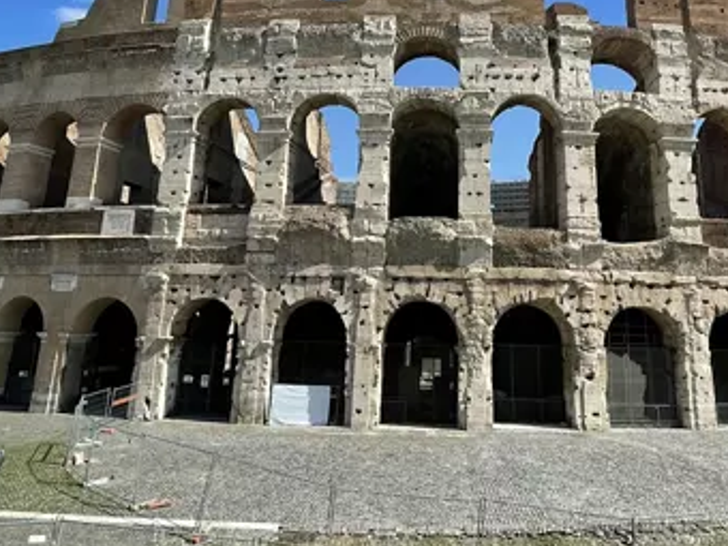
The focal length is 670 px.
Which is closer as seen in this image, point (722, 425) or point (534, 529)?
point (534, 529)

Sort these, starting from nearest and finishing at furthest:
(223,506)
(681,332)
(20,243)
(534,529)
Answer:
(534,529) → (223,506) → (681,332) → (20,243)

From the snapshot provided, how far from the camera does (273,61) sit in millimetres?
17278

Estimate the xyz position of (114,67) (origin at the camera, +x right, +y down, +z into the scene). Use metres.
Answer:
(-6.69, -5.66, 18.40)

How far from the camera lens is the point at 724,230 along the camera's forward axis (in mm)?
15979

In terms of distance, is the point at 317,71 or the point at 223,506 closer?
the point at 223,506

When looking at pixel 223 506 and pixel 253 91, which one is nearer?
pixel 223 506

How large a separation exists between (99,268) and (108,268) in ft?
0.78

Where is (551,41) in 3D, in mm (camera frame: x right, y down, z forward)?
(4984, -6142, 16712)

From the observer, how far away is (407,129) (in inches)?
825

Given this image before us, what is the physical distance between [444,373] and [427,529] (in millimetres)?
9619

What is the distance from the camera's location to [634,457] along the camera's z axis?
12.0 m

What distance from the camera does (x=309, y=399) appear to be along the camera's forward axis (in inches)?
637

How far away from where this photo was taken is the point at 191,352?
18567mm

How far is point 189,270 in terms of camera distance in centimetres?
1681

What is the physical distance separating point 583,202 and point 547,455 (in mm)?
6384

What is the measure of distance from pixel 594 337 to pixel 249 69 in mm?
10926

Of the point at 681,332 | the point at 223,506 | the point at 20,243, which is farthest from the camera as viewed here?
the point at 20,243

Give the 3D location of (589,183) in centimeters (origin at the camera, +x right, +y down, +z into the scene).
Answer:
(560, -224, 1591)

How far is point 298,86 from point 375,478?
1030cm

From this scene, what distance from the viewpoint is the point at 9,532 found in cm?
824

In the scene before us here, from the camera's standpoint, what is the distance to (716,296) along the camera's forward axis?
1560 centimetres

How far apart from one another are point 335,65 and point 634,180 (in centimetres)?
938
